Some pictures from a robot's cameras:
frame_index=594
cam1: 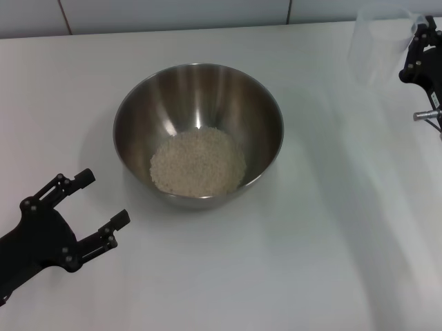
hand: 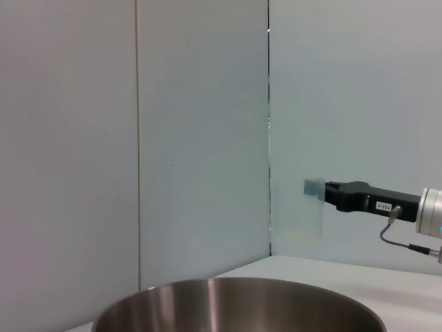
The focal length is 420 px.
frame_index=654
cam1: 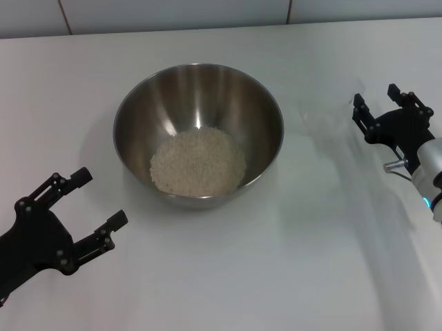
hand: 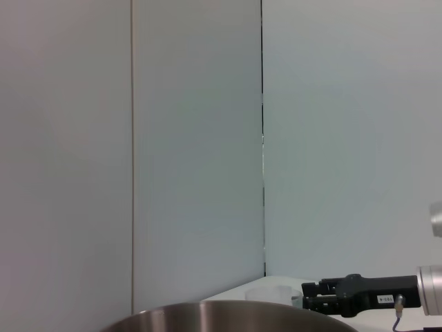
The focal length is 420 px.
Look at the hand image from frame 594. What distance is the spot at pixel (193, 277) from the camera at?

Seen from the camera, the spot at pixel (193, 277) lies at a depth of 744mm.

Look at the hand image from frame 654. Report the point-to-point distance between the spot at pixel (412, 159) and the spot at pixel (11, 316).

The spot at pixel (11, 316) lies at a distance from the spot at pixel (412, 159) of about 702mm.

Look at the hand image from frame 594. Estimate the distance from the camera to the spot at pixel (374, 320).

The distance from the camera to the spot at pixel (374, 320) is 319mm.

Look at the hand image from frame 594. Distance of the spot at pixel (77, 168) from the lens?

The spot at pixel (77, 168) appears at a camera distance of 556mm.

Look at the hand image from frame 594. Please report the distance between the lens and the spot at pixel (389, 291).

The range from the camera to the spot at pixel (389, 291) is 688mm.

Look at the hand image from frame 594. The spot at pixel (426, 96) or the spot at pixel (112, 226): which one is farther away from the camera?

Ranking the spot at pixel (426, 96) and the spot at pixel (112, 226) by depth, the farther comes out as the spot at pixel (426, 96).

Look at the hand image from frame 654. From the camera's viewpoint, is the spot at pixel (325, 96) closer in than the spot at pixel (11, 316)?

no

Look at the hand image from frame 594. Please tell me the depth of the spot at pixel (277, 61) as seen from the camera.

The camera sees the spot at pixel (277, 61) at a depth of 958mm.

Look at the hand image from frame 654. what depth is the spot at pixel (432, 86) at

The distance between the lens and the spot at pixel (432, 86) is 781mm.

